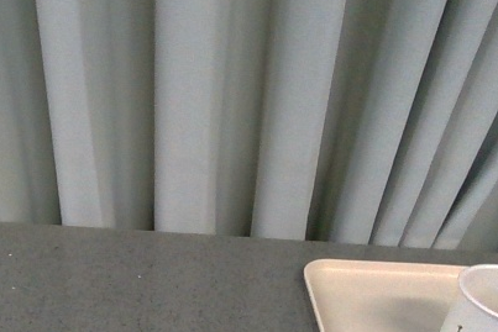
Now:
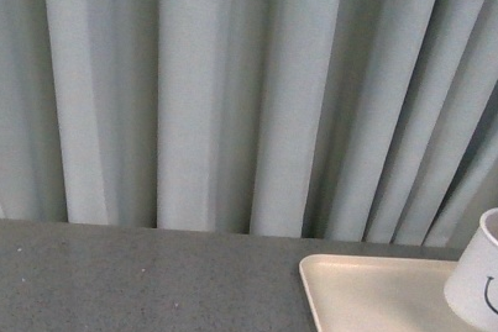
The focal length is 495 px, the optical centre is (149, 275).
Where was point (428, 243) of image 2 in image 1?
[437, 246]
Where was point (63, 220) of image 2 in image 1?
[56, 222]
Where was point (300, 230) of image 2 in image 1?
[304, 232]
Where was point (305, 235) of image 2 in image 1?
[309, 237]
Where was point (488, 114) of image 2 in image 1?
out of view
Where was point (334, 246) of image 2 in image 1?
[339, 249]
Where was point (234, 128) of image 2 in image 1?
[234, 127]
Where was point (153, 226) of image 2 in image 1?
[151, 228]
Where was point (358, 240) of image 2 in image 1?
[365, 242]
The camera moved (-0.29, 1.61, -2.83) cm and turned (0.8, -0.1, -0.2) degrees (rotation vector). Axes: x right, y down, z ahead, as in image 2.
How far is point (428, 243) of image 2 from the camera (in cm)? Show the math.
Match in image 1: (437, 246)
Lens distortion: small
Without the rotation = (437, 246) rotated by (-0.8, 0.1, 0.2) degrees = (438, 254)
Disparity in y = 254 - 243 = 11 px
Pixels from centre = 254 - 275 = -21 px
Depth = (focal length · move down - pixels from centre · move ahead) / disparity = (495 · 1.61 - (-21) · (-2.83)) / 11 = (796.95 - 59.43) / 11 = 737.52 / 11 = 67.0 cm
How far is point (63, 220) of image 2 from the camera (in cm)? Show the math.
Match in image 1: (56, 222)
Lens distortion: small
Without the rotation = (56, 222) rotated by (-0.8, 0.1, 0.2) degrees = (57, 229)
Disparity in y = 229 - 220 = 9 px, too small to triangulate
Depth ≈ 73.4 cm
